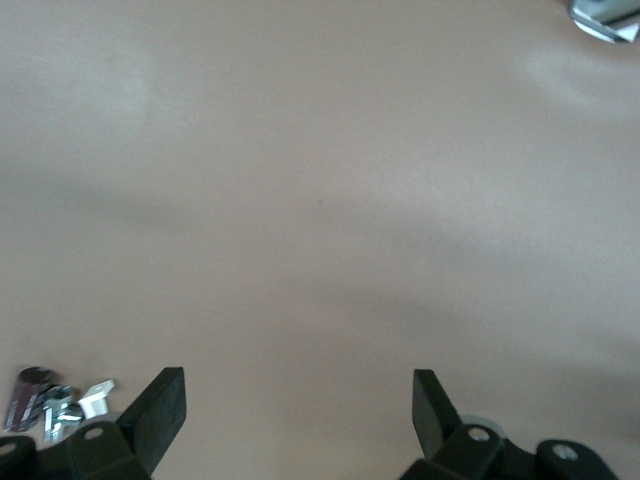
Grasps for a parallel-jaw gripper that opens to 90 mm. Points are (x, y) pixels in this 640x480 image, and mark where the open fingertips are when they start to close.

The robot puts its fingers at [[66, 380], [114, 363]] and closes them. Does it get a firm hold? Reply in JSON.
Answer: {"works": false, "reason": "misses"}

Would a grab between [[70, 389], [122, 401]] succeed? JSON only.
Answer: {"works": true}

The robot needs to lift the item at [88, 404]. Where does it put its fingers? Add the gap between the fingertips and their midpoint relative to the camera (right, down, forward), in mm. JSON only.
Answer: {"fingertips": [[76, 393], [115, 400]], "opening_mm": 41, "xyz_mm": [-252, 170, 427]}

